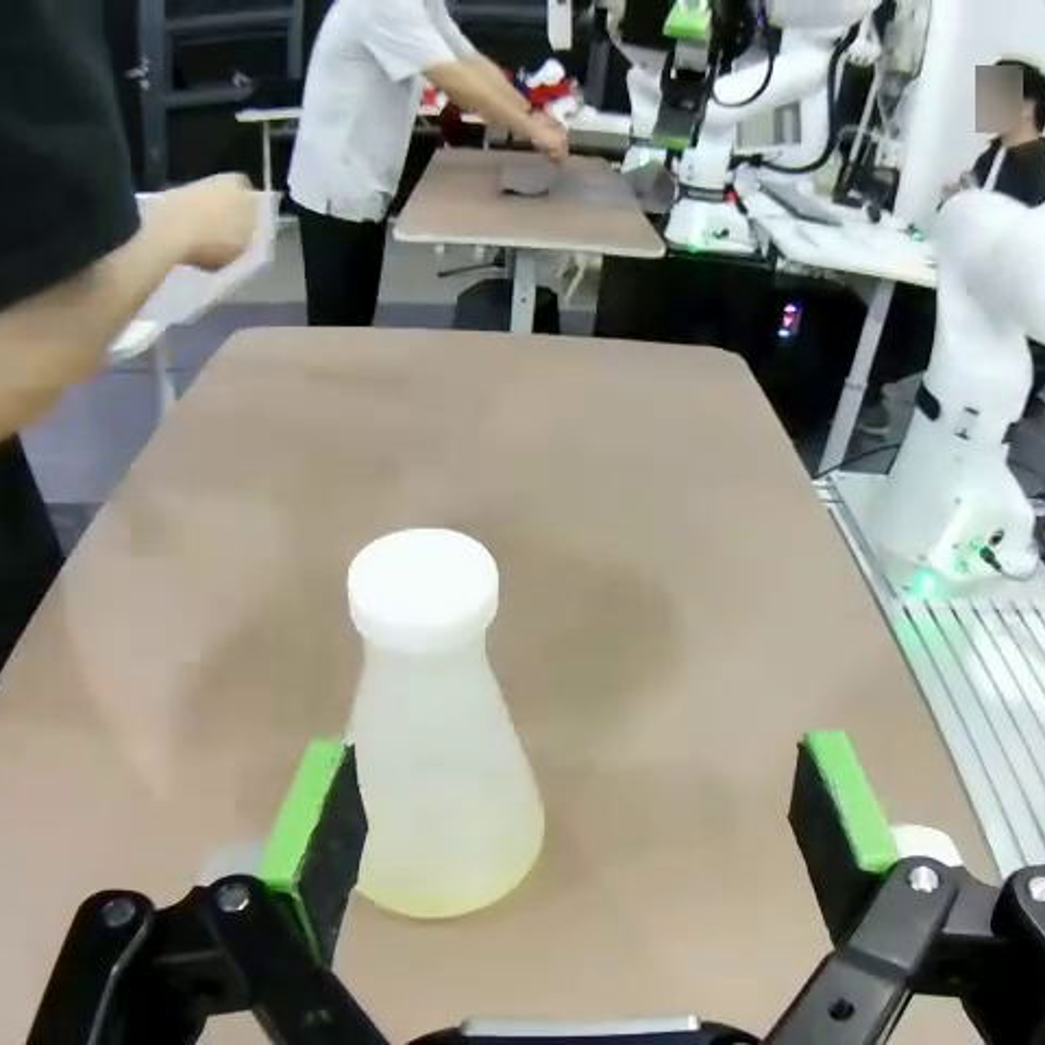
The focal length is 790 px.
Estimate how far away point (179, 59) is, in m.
3.93
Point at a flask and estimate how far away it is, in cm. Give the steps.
Location: (456, 815)
Edges: (350, 728), (509, 719)
Apparent span = √((509 − 350)² + (728 − 719)²) = 159 px
Physical span ≈ 6.1 cm
Distance from the camera = focal length × physical span / apparent span = 790 × 6.1 / 159 = 30.3 cm
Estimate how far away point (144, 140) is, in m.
4.17
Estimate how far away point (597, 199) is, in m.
1.99
